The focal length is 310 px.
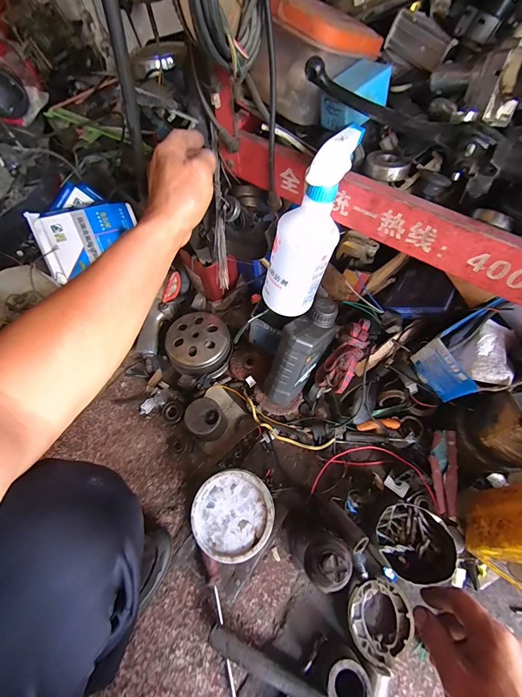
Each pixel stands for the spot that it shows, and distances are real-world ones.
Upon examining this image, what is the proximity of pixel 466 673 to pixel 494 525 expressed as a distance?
0.274 metres

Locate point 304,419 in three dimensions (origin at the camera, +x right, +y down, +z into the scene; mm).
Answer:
(86, 141, 618)

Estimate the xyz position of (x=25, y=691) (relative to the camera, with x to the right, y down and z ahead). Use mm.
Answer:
(-154, 223, 203)

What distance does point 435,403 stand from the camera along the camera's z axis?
1.890ft

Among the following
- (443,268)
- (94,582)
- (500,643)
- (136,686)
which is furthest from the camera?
(136,686)

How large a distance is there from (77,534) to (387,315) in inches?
20.01

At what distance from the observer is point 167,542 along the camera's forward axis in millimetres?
523

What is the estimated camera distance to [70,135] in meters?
0.825

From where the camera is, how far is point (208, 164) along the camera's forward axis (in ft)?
1.075

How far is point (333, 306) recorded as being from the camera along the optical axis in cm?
51.6

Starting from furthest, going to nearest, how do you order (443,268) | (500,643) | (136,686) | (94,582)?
1. (136,686)
2. (443,268)
3. (500,643)
4. (94,582)

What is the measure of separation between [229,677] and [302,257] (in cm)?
59.8

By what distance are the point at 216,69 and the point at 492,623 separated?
0.556 m

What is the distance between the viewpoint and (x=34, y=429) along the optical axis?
24.6 cm

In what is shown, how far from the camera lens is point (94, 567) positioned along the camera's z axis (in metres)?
0.220

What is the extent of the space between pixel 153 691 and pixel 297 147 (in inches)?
29.72

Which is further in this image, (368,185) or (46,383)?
(368,185)

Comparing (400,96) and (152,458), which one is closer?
(400,96)

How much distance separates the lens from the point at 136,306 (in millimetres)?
311

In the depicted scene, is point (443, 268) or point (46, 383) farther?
point (443, 268)

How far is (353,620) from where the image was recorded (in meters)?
0.468

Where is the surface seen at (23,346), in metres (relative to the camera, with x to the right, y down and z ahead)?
(-0.188, -0.001, 0.246)

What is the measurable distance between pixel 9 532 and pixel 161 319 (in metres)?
0.550
